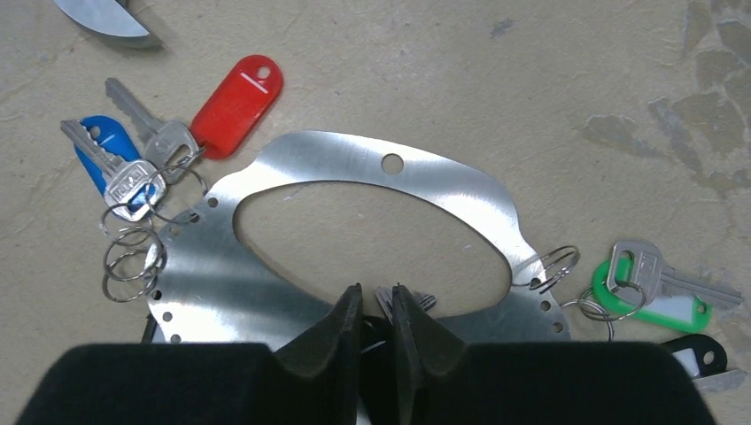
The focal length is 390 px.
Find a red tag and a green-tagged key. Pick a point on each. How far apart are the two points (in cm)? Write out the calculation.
Red tag: pixel (228, 117), depth ≈ 15.7 cm
Green-tagged key: pixel (679, 312), depth ≈ 15.2 cm
Offset across the image ≈ 19.9 cm
Depth offset = 15.7 − 15.2 = 0.5 cm
Total distance = √(offset across the image² + depth offset²) = √(19.9² + 0.5²) = 19.9 cm
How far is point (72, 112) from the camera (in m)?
0.164
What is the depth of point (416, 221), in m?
0.158
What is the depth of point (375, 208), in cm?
15.9
